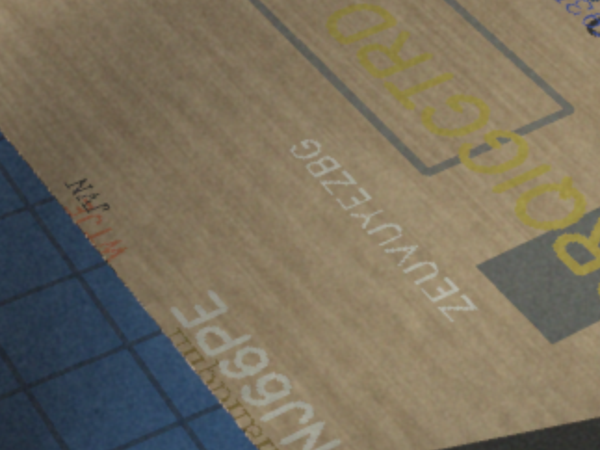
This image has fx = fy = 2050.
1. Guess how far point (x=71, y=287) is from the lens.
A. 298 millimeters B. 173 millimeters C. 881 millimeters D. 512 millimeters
D
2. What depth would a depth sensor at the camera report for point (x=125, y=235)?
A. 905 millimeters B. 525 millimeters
B
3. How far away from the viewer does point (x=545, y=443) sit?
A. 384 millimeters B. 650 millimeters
A
